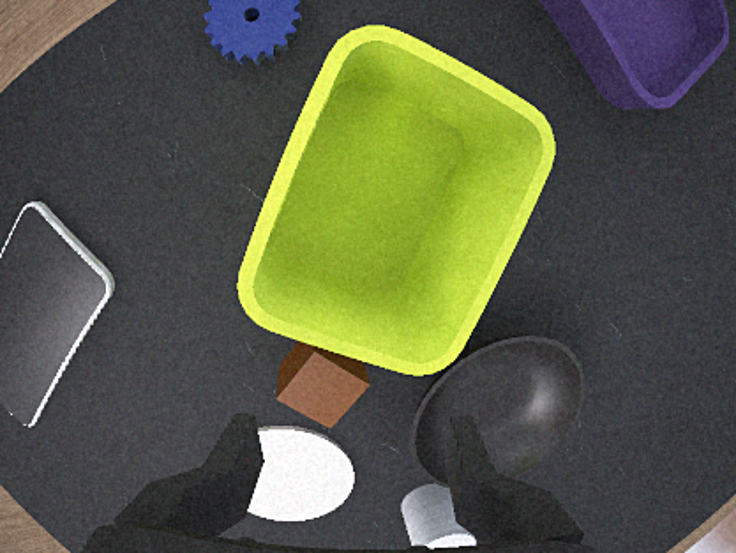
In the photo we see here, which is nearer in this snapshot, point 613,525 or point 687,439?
point 687,439

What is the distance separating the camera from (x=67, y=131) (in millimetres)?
158

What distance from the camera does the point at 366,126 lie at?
17.9 cm

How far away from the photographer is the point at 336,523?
26.2 cm

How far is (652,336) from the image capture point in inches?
9.95

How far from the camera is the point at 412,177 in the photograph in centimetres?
19.0

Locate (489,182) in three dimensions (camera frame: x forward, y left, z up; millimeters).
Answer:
(152, -48, 37)

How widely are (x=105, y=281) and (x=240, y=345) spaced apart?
8.1cm

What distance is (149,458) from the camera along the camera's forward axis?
223 mm

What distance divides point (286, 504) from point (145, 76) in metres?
0.270

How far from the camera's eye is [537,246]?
214mm

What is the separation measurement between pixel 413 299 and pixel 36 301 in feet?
0.680

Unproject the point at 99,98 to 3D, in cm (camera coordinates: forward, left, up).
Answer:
(15.7, 13.4, 8.8)

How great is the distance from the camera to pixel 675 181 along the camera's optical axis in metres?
0.215

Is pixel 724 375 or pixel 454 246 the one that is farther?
pixel 724 375

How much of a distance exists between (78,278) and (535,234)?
24.9cm
